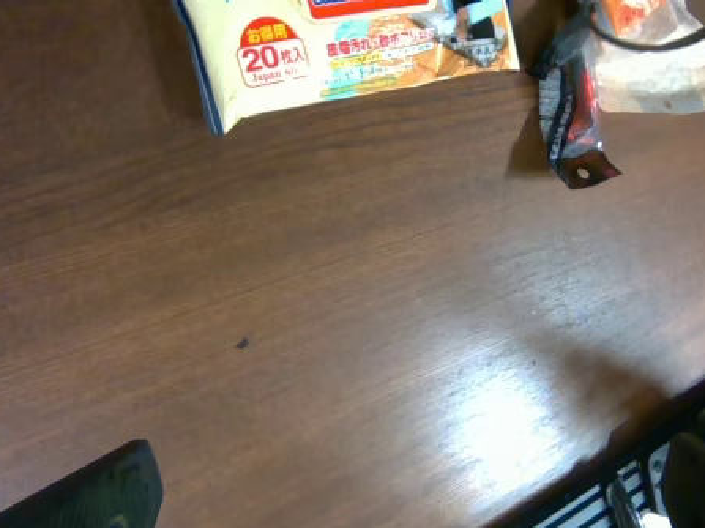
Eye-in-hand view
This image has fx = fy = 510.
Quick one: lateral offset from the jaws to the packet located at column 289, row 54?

Left 7.2 cm.

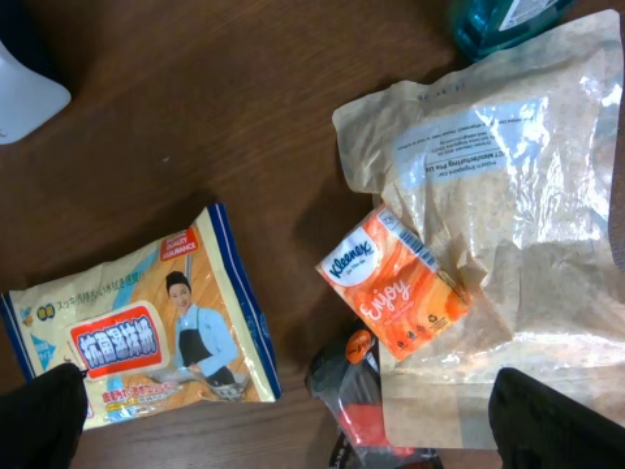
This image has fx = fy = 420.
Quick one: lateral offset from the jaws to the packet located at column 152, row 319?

Left 9.4 cm.

